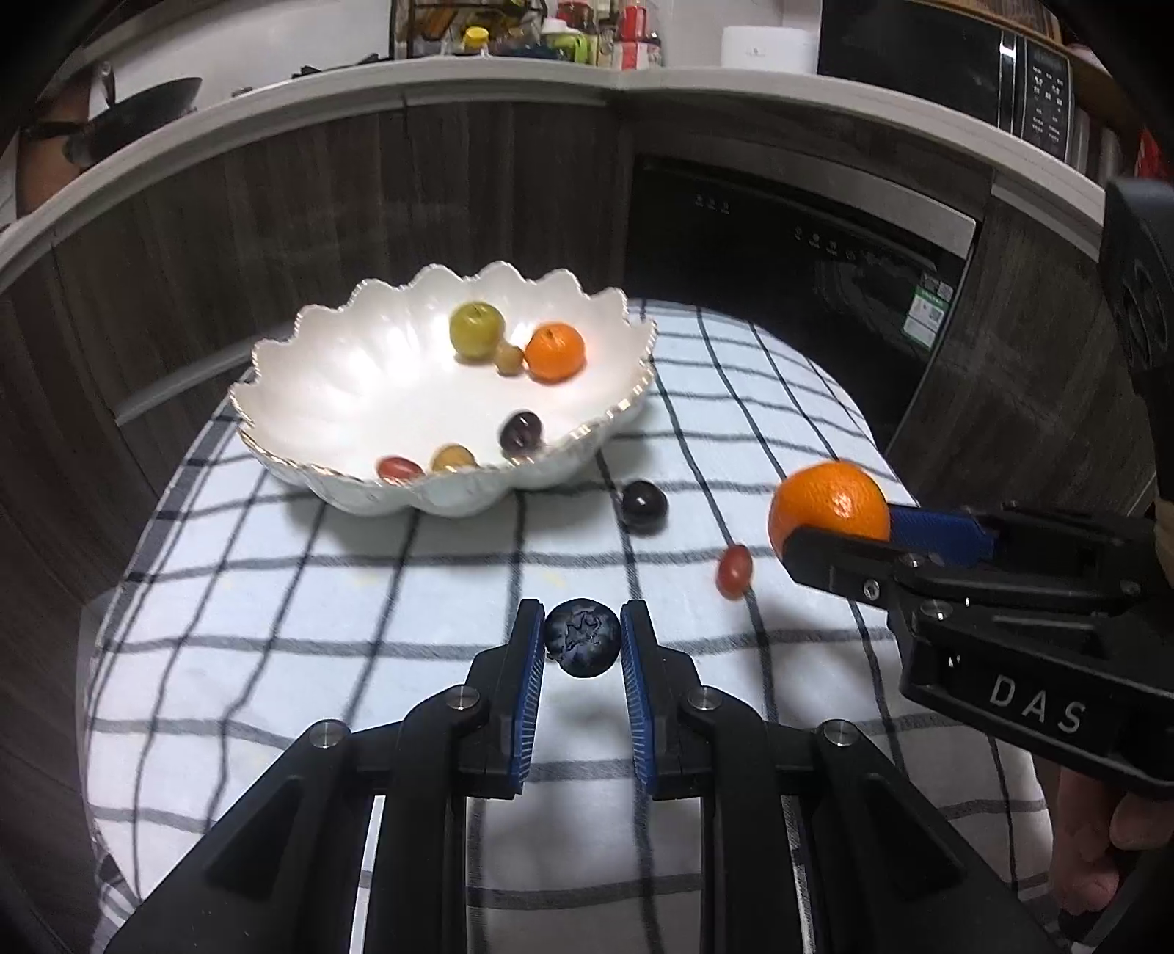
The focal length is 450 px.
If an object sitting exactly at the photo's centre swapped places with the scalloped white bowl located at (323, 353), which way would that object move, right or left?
left
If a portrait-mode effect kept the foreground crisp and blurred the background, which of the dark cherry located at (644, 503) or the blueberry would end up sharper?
the blueberry
